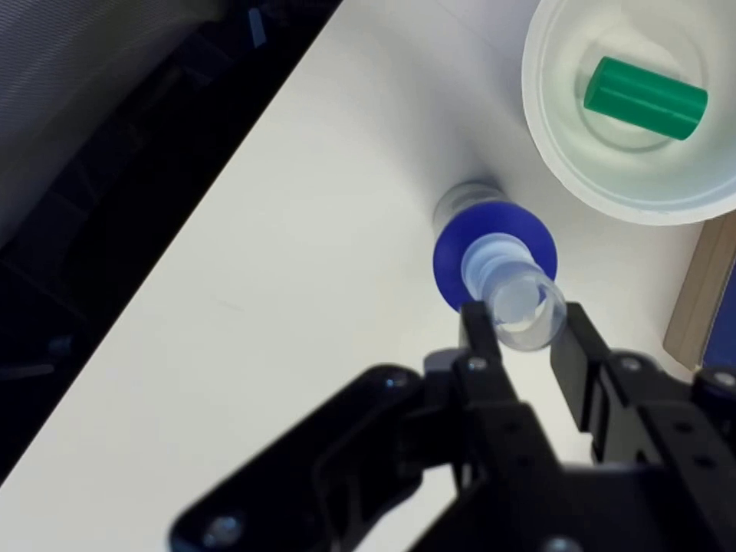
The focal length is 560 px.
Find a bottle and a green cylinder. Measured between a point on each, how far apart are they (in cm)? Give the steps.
Bottle: pixel (451, 264), depth ≈ 23.9 cm
Green cylinder: pixel (645, 99), depth ≈ 31.8 cm
Gap across the image ≈ 14.9 cm
Depth gap = 31.8 − 23.9 = 7.9 cm
Distance = √(gap across the image² + depth gap²) = √(14.9² + 7.9²) = 16.9 cm
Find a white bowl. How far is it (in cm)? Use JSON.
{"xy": [558, 164], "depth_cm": 30.2}
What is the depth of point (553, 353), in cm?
16.8
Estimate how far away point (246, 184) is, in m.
0.365
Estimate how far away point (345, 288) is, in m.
0.379
